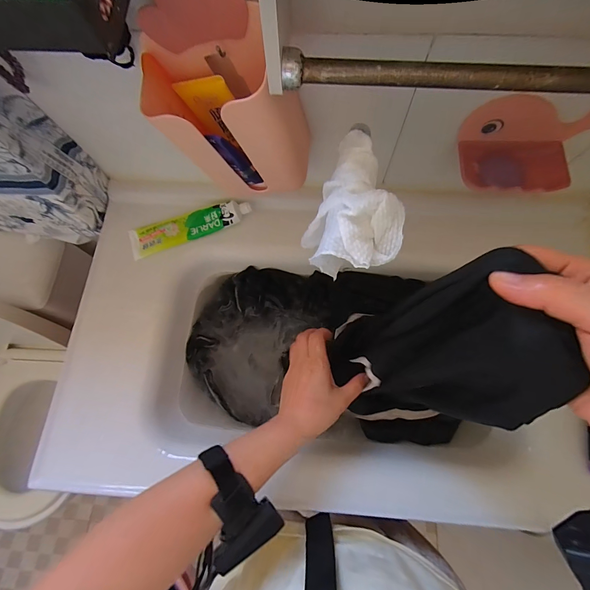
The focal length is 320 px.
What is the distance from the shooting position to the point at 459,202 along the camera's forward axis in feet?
1.959

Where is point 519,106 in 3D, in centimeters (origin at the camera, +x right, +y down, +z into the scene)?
(26.8, -22.7, 37.2)

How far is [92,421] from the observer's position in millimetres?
476

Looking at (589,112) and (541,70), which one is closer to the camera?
(541,70)

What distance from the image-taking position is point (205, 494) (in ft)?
0.974

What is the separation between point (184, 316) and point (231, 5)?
0.419 meters

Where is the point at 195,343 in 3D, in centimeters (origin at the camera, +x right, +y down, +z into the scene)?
(-16.8, 8.0, 54.8)

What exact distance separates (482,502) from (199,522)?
1.200 feet

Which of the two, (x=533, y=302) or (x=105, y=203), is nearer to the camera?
(x=533, y=302)

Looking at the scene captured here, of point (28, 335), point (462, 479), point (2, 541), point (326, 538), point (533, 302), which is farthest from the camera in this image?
point (2, 541)

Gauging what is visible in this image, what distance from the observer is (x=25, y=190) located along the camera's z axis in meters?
0.459

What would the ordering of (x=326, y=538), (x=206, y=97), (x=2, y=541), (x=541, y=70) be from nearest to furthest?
1. (x=541, y=70)
2. (x=206, y=97)
3. (x=326, y=538)
4. (x=2, y=541)

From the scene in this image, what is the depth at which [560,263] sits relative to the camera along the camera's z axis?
0.598ft

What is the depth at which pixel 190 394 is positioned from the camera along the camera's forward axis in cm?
52.2

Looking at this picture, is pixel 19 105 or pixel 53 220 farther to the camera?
pixel 53 220

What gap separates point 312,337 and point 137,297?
0.295 m

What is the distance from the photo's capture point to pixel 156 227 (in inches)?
21.00

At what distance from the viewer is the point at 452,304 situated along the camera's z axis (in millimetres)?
217

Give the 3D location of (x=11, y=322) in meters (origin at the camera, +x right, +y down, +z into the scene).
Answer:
(-0.763, 0.072, 0.881)

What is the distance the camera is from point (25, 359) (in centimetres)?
95.0

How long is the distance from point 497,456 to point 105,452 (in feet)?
1.807

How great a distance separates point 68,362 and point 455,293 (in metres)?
0.529

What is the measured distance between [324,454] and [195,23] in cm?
53.3
